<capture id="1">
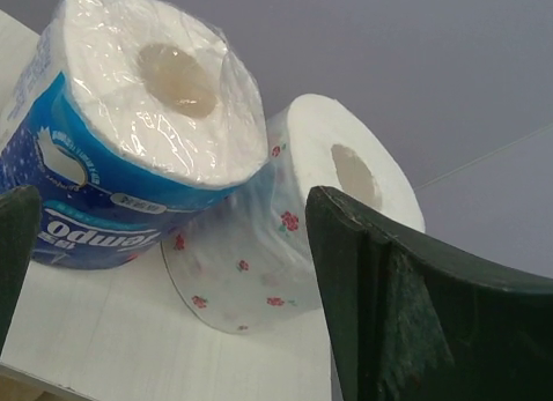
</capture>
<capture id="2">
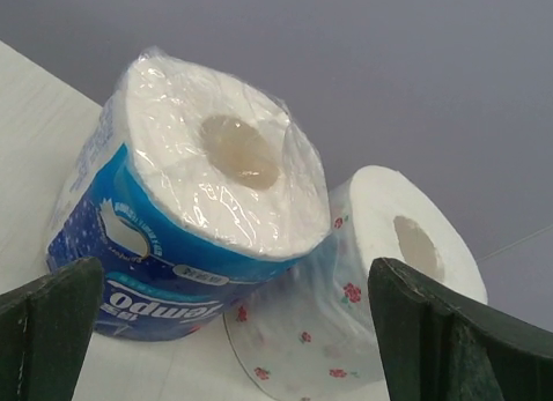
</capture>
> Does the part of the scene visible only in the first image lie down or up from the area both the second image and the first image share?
down
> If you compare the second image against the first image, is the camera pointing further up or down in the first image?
down
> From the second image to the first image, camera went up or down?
down
